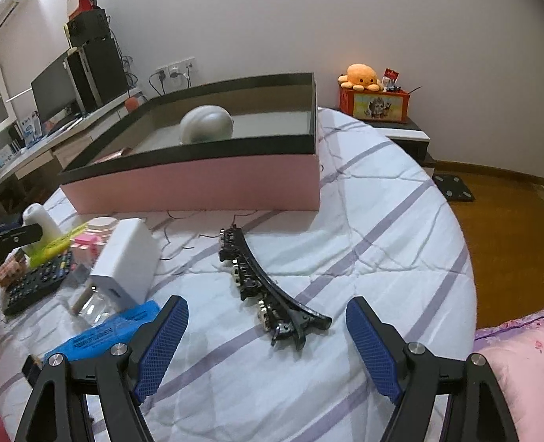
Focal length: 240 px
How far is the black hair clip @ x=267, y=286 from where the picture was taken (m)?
0.124 metres
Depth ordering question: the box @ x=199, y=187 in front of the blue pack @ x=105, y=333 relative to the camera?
no
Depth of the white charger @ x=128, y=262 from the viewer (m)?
0.129 metres
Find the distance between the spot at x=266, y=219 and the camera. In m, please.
0.176 metres
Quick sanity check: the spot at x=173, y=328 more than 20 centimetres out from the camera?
no
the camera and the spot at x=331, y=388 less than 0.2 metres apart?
yes
